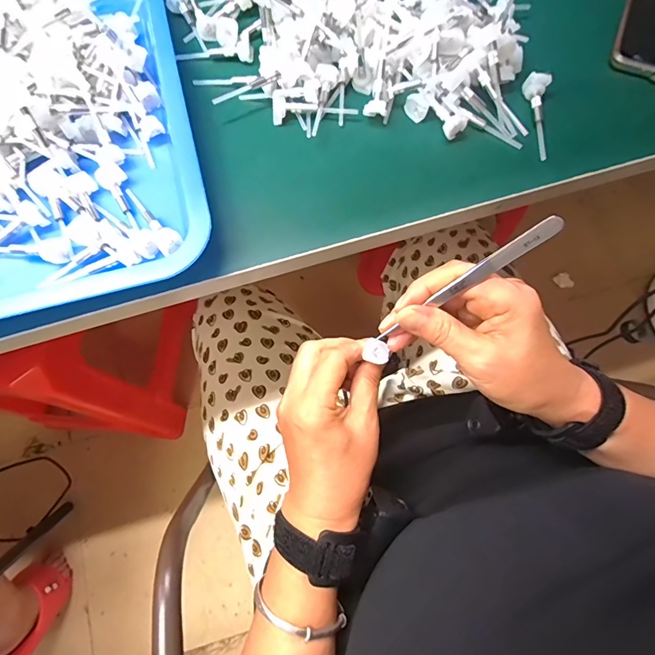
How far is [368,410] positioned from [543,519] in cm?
12.1

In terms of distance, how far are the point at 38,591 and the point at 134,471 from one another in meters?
0.274

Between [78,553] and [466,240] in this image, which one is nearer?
[466,240]

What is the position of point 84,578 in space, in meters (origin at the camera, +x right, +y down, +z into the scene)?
(-0.552, 0.571, 0.852)

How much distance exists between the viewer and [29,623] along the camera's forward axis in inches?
28.23

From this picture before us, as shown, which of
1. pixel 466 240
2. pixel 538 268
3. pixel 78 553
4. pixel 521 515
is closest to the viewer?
pixel 521 515

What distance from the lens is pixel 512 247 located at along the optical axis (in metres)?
0.225

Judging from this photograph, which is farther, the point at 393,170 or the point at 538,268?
the point at 538,268

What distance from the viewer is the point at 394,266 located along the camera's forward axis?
63.4 centimetres

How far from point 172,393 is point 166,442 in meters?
0.144

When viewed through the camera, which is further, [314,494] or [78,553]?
[78,553]

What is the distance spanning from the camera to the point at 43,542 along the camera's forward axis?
85.4cm

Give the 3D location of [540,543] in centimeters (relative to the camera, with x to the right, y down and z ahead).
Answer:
(11.9, 12.2, 22.2)

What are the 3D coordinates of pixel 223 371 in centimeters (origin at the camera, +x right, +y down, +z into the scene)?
(-13.2, 5.7, 48.6)

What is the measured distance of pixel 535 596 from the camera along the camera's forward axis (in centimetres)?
20.1

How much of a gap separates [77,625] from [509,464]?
3.388 ft

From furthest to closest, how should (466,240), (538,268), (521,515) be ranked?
(538,268)
(466,240)
(521,515)

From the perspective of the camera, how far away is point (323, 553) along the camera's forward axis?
0.795 ft

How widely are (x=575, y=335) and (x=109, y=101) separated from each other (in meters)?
1.192

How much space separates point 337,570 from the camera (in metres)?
0.246

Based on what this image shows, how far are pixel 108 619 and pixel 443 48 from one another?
1161 mm

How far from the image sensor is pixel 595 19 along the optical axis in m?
0.352

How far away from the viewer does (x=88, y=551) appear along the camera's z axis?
868 millimetres
